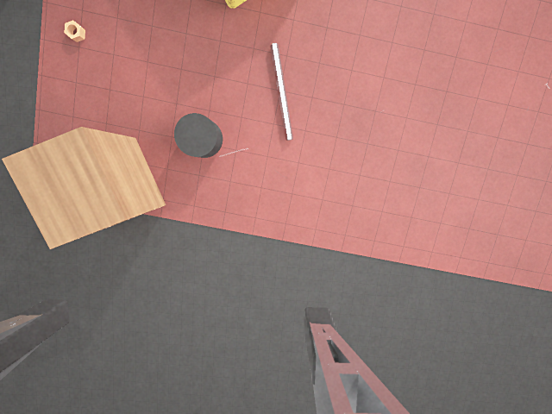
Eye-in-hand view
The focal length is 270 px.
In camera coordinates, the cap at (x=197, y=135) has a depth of 0.168 meters.
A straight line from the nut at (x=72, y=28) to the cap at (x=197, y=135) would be 0.110 meters long.
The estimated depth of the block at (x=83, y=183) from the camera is 0.138 meters.
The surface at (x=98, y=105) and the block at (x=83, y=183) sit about 0.077 meters from each other.
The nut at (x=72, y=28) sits 0.175 meters from the camera.
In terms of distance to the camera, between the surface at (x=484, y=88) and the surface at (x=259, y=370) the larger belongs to the surface at (x=259, y=370).
